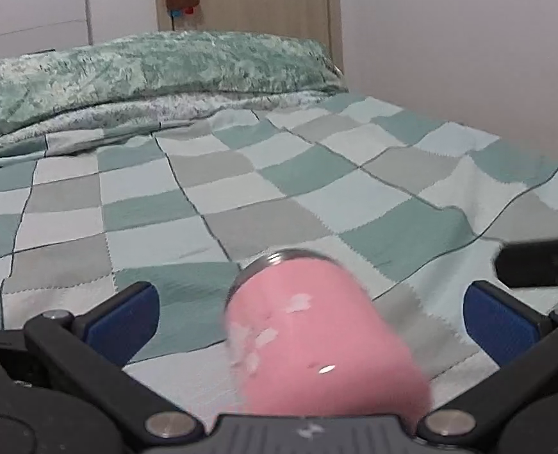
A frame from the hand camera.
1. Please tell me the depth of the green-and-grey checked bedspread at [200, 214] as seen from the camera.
510 mm
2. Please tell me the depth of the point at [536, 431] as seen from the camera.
57 mm
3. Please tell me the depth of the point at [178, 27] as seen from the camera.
1965 mm
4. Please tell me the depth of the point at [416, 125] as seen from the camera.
672 mm
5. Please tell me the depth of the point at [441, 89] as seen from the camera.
1889 mm
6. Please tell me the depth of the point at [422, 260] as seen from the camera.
374 mm
